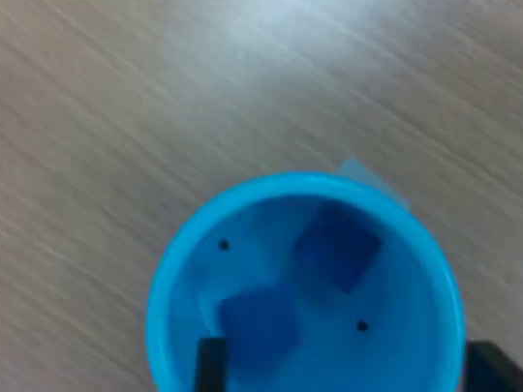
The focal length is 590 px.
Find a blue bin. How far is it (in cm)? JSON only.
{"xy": [379, 328], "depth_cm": 24.8}
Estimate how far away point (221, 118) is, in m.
0.263
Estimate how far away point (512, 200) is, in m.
0.254
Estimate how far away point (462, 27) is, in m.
0.255
